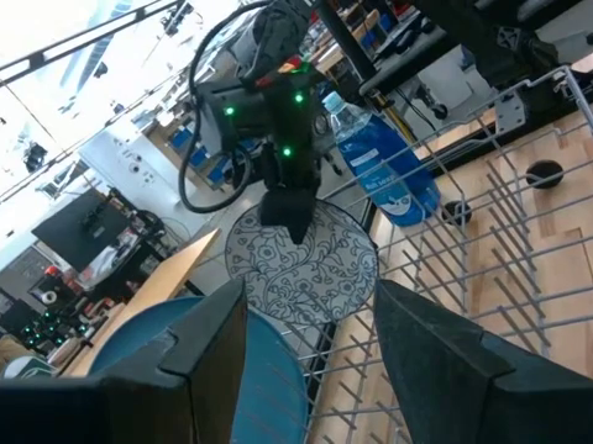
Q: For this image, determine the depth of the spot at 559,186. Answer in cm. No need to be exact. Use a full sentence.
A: In camera coordinates, the spot at 559,186 has a depth of 56 cm.
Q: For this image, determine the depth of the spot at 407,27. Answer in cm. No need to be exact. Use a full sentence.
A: In camera coordinates, the spot at 407,27 has a depth of 123 cm.
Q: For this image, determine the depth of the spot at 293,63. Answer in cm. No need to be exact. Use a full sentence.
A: In camera coordinates, the spot at 293,63 has a depth of 47 cm.
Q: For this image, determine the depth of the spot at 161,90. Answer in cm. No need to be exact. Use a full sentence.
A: In camera coordinates, the spot at 161,90 has a depth of 481 cm.
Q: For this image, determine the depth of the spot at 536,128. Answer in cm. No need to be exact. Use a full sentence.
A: In camera coordinates, the spot at 536,128 has a depth of 69 cm.
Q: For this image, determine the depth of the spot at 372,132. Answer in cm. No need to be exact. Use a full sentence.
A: In camera coordinates, the spot at 372,132 has a depth of 70 cm.
